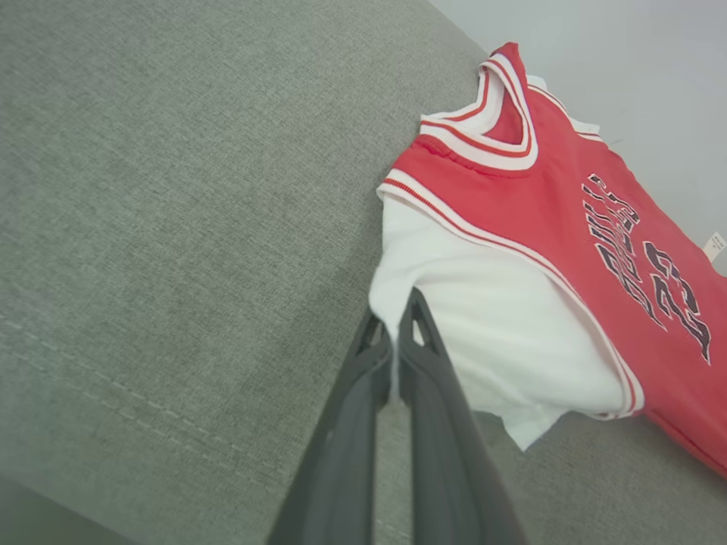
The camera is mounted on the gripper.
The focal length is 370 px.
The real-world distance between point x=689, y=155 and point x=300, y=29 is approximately 65cm.
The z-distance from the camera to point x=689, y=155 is 55cm.
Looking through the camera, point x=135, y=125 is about 15cm away.
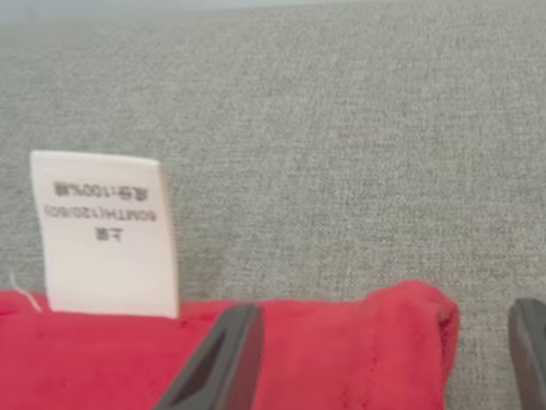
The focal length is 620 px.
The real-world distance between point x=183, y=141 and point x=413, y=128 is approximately 7cm.
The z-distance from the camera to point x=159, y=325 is 13cm.
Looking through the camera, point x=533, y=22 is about 21cm away.
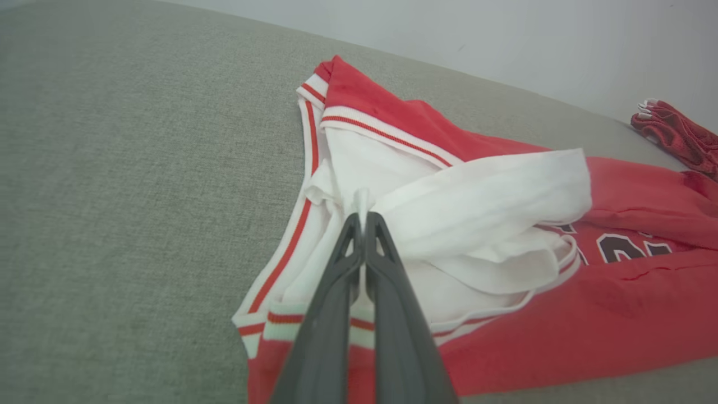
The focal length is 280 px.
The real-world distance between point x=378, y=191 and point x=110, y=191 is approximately 13cm.
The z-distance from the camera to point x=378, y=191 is 14cm.
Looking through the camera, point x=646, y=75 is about 58cm away.
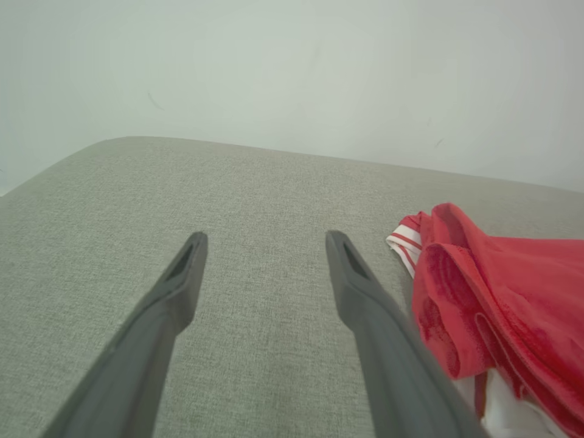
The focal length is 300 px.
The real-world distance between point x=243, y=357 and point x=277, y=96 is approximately 52cm.
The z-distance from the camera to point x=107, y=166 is 36cm.
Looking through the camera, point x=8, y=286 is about 19cm away.
